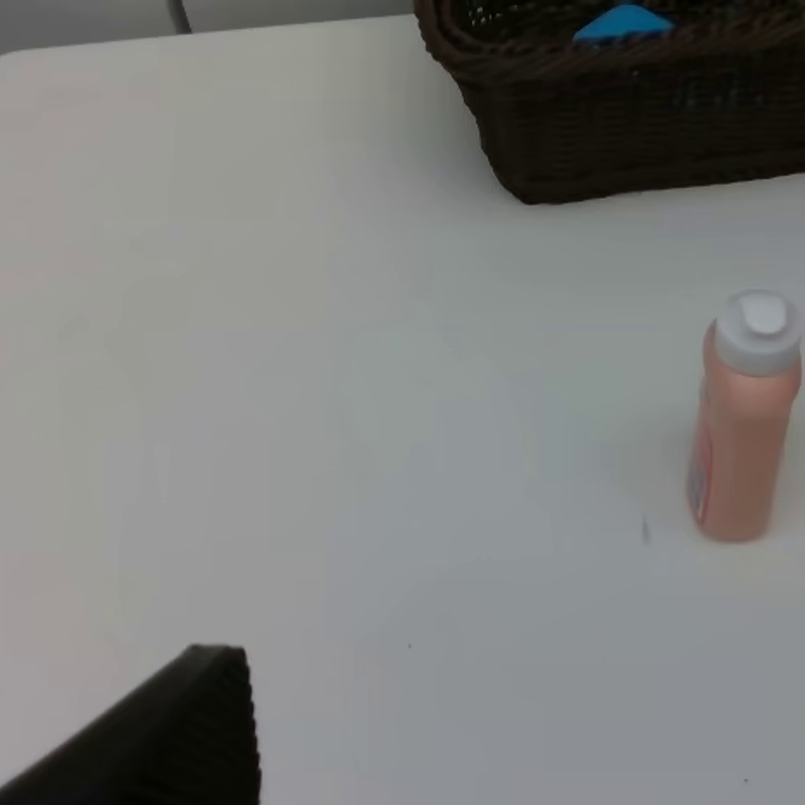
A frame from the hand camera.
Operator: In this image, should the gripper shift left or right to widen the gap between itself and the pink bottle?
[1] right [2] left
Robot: [2]
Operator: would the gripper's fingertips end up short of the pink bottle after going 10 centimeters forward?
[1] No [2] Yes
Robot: [2]
